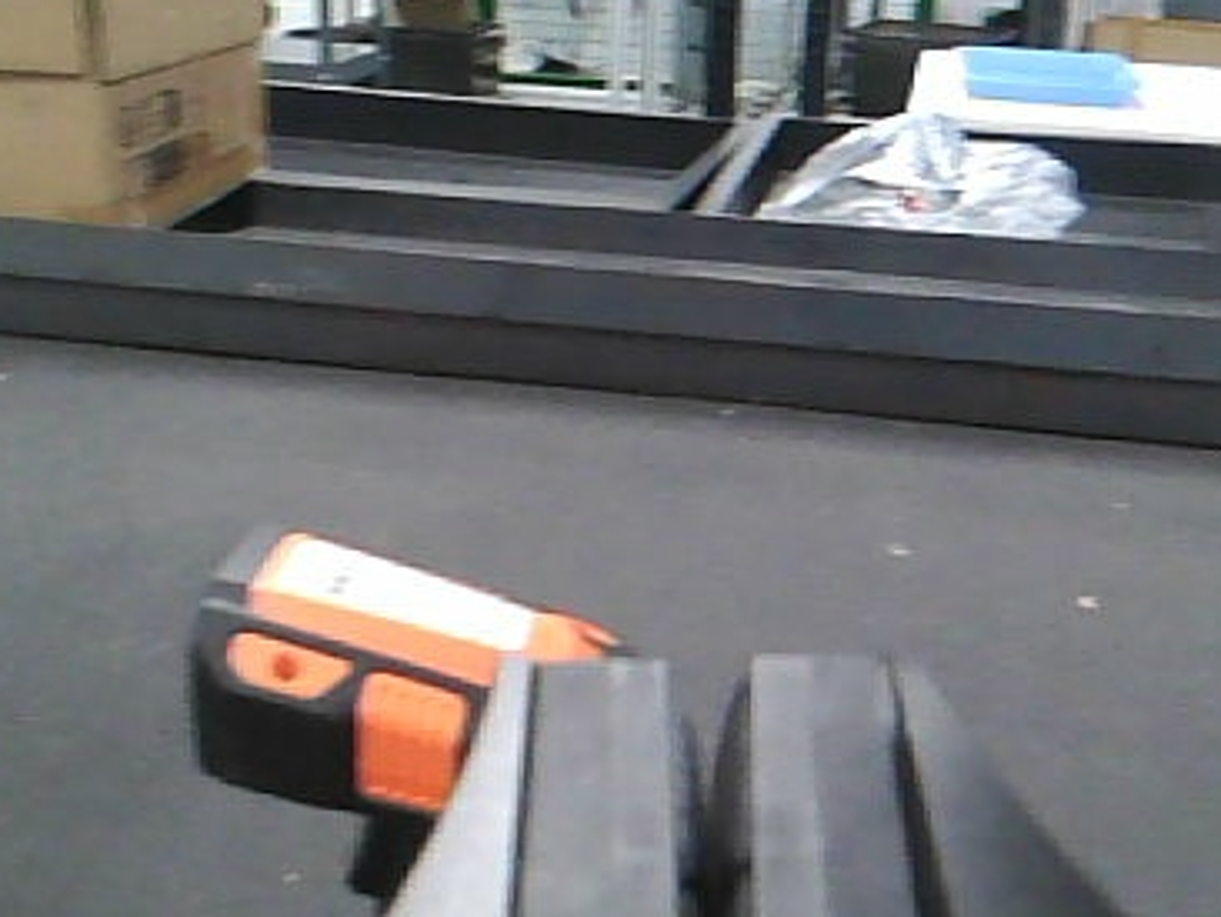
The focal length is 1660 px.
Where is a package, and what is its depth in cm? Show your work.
Pixel: (912, 168)
Opposite edges: (809, 163), (1075, 185)
Span in pixels = sqrt((1075 - 809)^2 + (185 - 163)^2) = 267 px
True span ≈ 27.1 cm
Depth = focal length * true span / span in pixels = 1660 * 27.1 / 267 = 168.5 cm
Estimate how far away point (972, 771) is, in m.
0.102
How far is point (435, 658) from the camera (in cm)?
36.5
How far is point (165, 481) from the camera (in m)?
0.852
